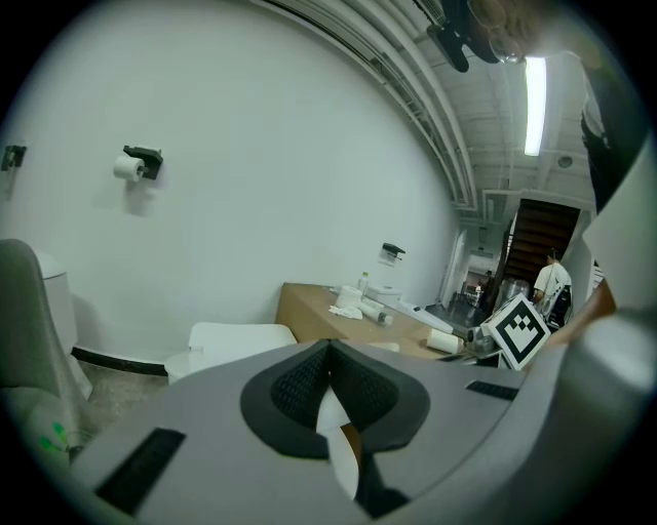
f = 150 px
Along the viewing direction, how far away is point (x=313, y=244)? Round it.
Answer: 92 centimeters
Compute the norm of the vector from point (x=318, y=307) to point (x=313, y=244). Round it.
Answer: 41 centimeters
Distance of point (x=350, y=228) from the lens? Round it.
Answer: 106 centimeters
